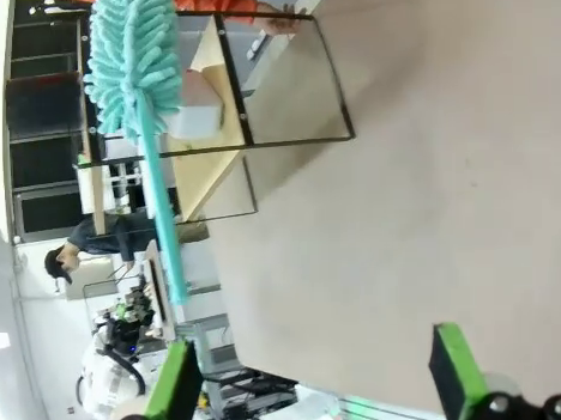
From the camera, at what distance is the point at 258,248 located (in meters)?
0.95

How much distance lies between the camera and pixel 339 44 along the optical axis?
56.8 centimetres

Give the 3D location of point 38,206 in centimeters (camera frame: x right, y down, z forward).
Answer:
(-322.6, -6.3, 523.7)

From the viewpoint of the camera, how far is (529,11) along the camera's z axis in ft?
1.01

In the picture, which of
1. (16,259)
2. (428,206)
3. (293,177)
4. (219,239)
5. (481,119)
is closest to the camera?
(481,119)

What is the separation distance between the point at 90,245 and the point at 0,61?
4.07m

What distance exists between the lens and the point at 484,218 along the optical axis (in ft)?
1.32

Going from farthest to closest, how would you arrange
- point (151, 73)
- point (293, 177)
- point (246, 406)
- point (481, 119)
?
point (246, 406)
point (293, 177)
point (481, 119)
point (151, 73)

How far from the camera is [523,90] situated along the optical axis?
336mm

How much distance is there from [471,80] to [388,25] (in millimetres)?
139

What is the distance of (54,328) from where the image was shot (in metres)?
5.17

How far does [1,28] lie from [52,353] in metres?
4.56

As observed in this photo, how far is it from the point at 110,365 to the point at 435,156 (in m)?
0.96

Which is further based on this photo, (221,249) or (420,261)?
(221,249)

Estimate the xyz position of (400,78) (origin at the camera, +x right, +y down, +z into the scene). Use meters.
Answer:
(0.140, -0.152, 0.478)

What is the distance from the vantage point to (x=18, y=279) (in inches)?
201.45

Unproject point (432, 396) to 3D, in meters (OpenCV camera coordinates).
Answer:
(0.194, 0.234, 0.495)

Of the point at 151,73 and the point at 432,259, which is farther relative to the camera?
the point at 432,259

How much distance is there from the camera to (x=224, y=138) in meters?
0.55

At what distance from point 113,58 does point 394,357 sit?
49.7 centimetres

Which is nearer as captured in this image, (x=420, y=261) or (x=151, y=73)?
(x=151, y=73)

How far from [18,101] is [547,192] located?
0.59 m

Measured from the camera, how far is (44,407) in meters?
4.83
